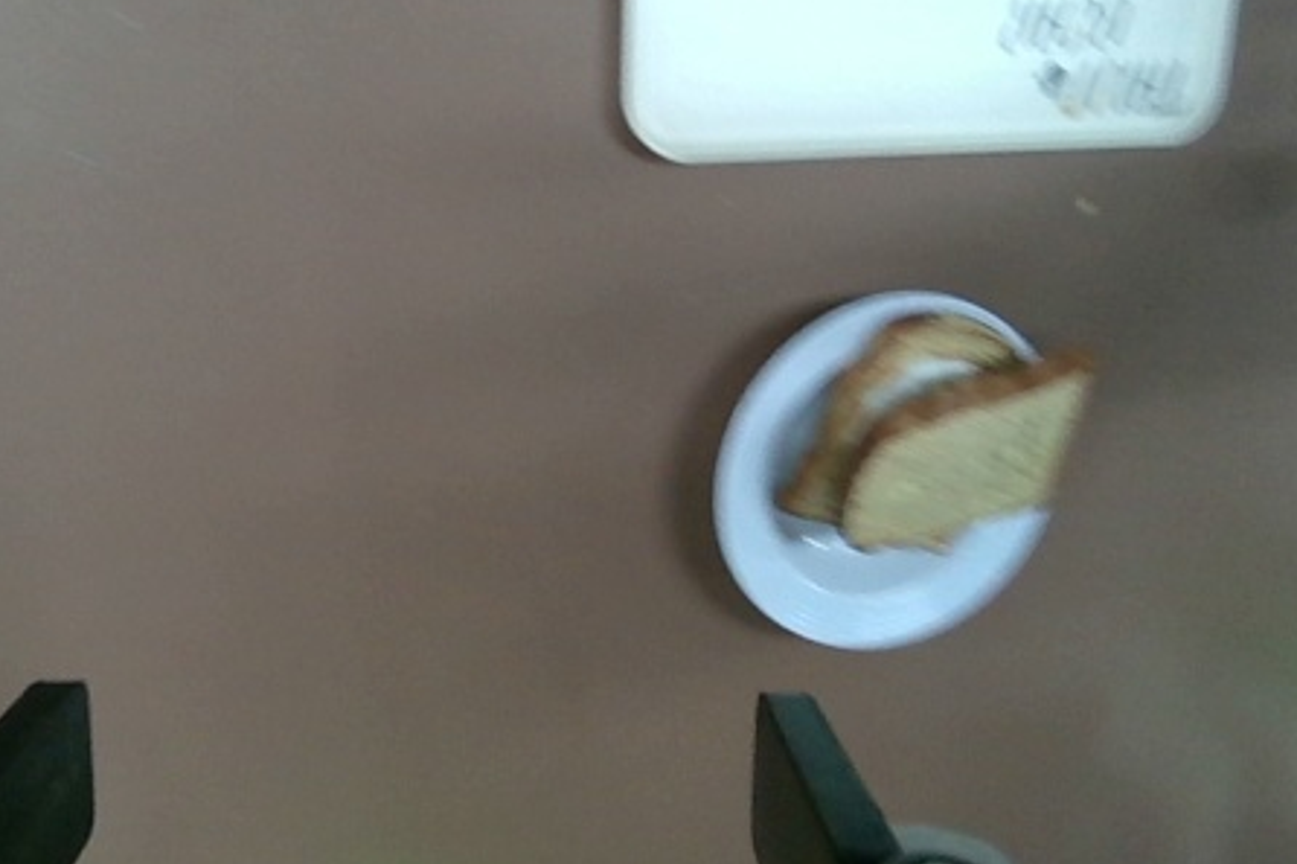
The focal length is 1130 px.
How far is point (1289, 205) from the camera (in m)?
0.722
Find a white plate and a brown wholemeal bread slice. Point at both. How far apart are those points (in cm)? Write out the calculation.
White plate: pixel (847, 597), depth ≈ 68.5 cm
Brown wholemeal bread slice: pixel (969, 452), depth ≈ 61.5 cm
Offset across the image ≈ 10.6 cm
Depth offset = 68.5 − 61.5 = 7.0 cm
Distance = √(offset across the image² + depth offset²) = √(10.6² + 7.0²) = 12.7 cm
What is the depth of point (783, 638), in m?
0.712
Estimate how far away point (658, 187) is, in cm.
62.4
